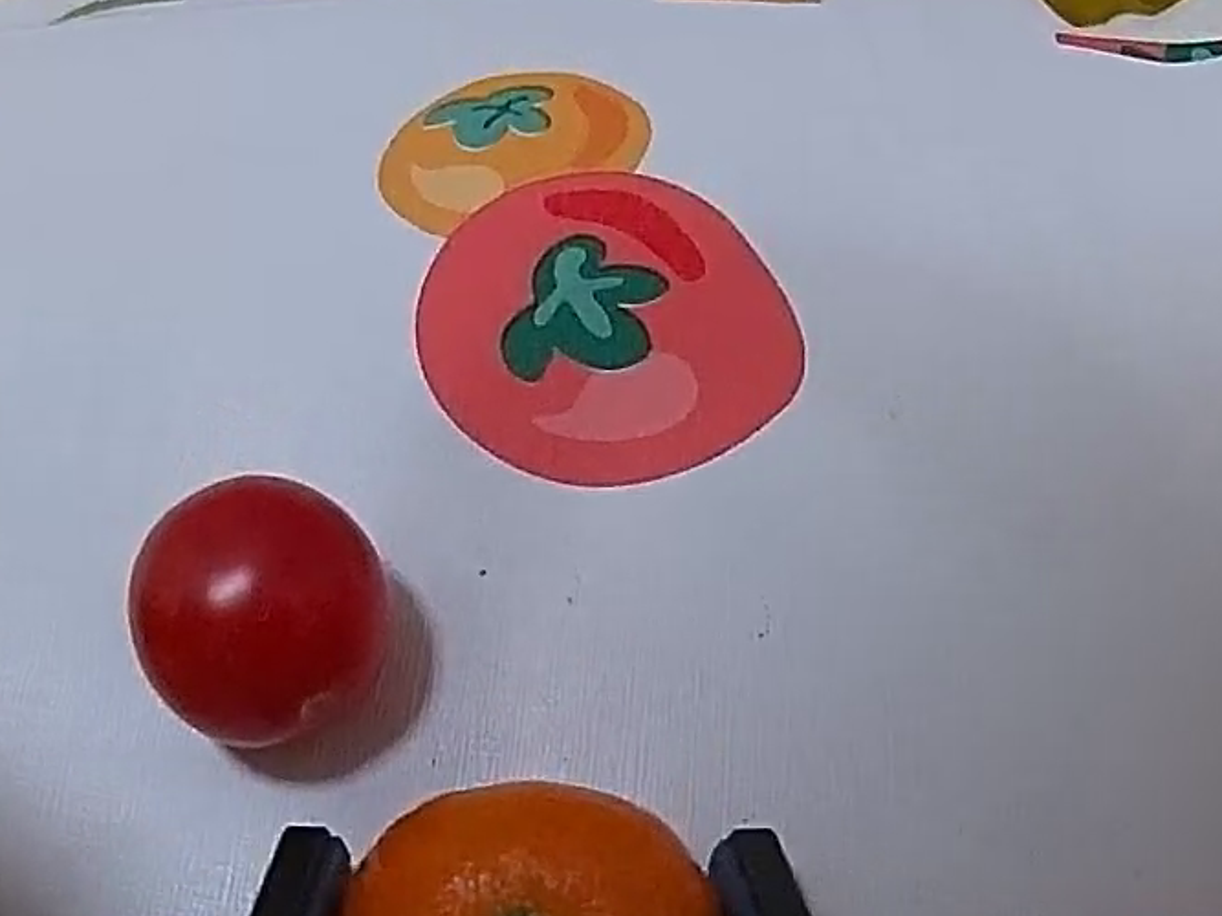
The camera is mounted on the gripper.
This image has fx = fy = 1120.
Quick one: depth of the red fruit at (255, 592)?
Approx. 12.3 cm
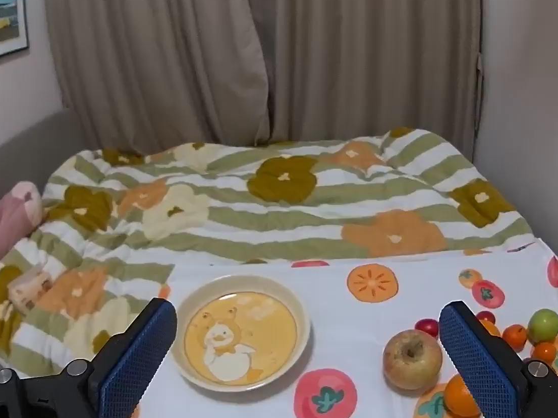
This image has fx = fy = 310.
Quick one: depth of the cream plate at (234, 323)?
Approx. 41.9 cm
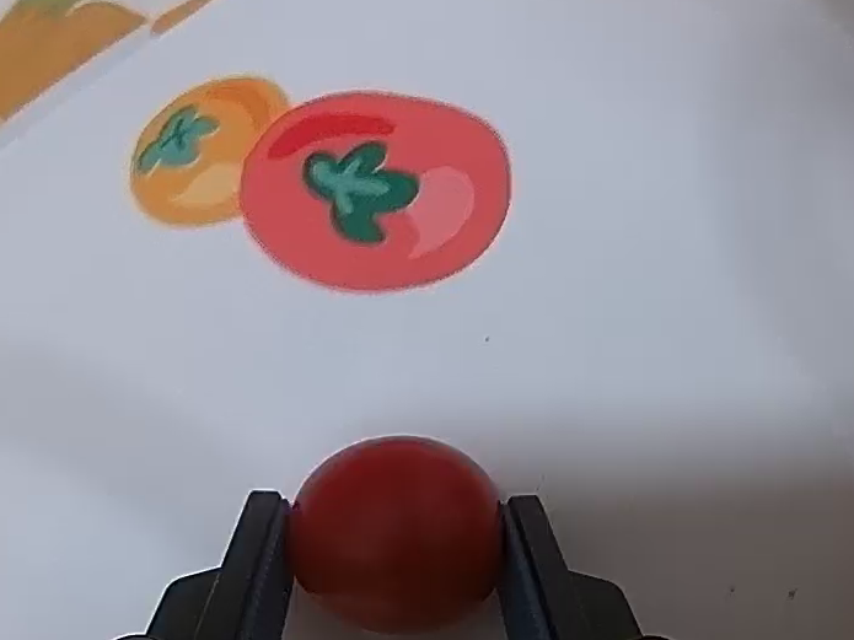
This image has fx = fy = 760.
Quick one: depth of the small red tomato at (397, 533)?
Approx. 10.4 cm
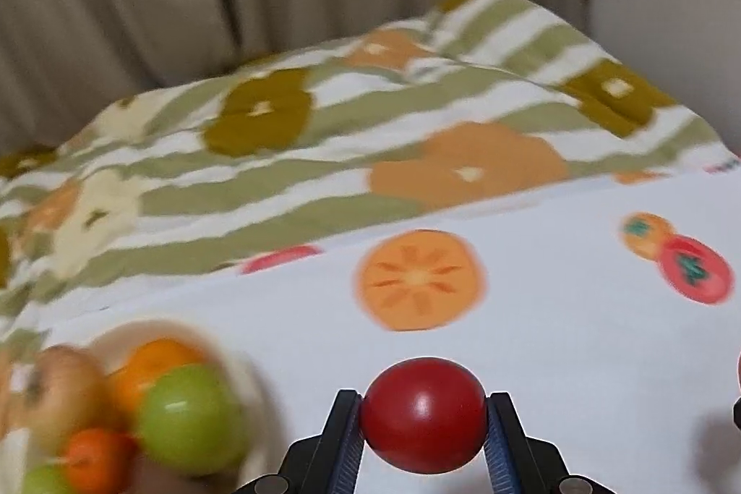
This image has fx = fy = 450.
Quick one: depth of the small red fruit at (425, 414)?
Approx. 10.4 cm
